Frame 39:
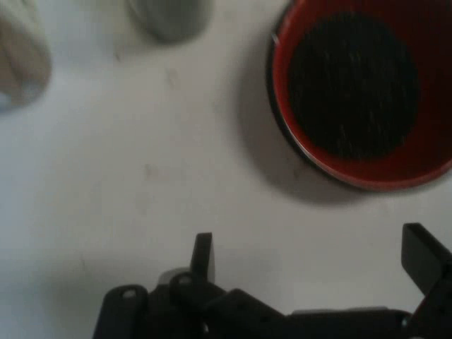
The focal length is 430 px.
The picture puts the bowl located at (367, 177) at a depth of 28 centimeters.
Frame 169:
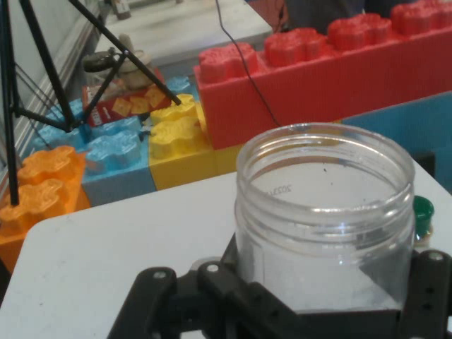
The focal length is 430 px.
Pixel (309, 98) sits 91 centimeters from the camera.
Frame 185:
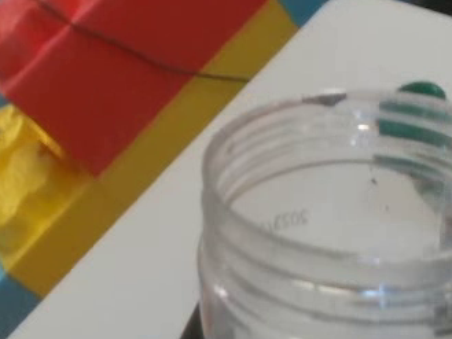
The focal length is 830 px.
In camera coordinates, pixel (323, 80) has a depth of 64 centimeters.
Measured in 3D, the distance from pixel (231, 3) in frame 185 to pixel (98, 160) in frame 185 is 23 centimeters.
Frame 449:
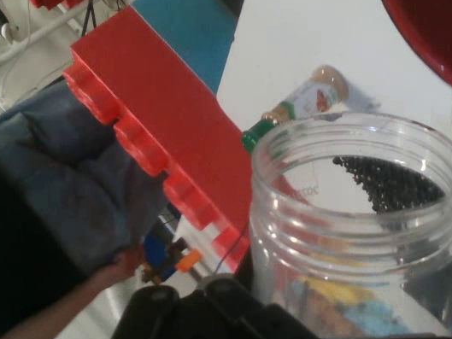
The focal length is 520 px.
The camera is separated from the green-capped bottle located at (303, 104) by 43 centimeters.
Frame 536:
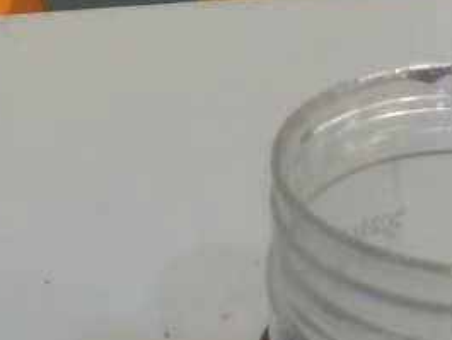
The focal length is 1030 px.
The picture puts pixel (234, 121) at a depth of 61 centimeters.
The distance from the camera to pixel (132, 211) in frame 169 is 64 centimeters.
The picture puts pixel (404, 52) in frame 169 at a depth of 90 centimeters.
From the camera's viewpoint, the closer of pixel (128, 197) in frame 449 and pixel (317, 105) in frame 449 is pixel (317, 105) in frame 449.
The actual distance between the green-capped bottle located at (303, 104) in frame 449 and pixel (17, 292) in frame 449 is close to 79 centimeters.
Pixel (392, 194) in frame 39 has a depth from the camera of 34 centimeters.
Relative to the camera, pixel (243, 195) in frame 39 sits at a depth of 33 centimeters.
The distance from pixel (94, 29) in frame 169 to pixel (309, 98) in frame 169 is 153 centimeters.
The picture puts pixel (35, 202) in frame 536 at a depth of 57 centimeters.
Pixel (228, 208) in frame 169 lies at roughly 61 centimeters from the camera.
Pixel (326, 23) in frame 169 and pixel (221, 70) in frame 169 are 33 centimeters apart.
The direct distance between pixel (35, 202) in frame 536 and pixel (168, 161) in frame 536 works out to 8 centimeters.
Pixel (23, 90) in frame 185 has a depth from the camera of 86 centimeters.
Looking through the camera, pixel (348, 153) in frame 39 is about 30 centimeters away.
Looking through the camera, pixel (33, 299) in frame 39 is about 32 centimeters away.
